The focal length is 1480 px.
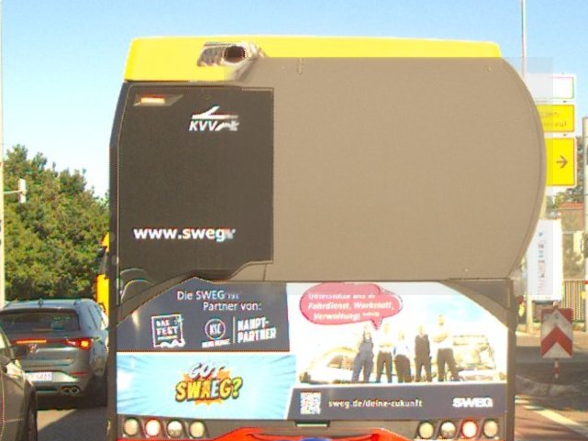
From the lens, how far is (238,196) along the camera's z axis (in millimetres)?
9106

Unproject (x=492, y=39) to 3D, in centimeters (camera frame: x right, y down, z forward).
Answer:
(123, -107, 923)

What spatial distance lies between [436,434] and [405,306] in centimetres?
77

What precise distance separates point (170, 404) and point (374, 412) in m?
1.25

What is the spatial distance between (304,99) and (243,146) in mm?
456

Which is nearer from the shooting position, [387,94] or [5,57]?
[387,94]

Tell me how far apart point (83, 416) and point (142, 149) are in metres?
9.93

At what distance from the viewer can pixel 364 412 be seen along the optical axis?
29.4 ft

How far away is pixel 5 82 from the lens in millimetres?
33104

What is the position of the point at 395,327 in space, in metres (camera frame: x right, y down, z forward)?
(0.62, 0.63, 9.02)

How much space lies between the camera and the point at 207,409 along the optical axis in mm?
9025

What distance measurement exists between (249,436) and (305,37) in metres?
2.37

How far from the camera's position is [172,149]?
9.09 m

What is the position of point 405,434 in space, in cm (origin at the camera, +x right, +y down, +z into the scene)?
(68, 125, 901)

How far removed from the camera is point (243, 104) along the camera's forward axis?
9093 millimetres

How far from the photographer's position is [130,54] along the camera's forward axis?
9.09 m

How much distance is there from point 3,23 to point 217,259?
25.2 meters

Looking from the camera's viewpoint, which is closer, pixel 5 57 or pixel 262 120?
pixel 262 120

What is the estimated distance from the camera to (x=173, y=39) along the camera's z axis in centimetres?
920

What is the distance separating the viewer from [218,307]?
29.7 ft

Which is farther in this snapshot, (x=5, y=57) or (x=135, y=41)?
(x=5, y=57)
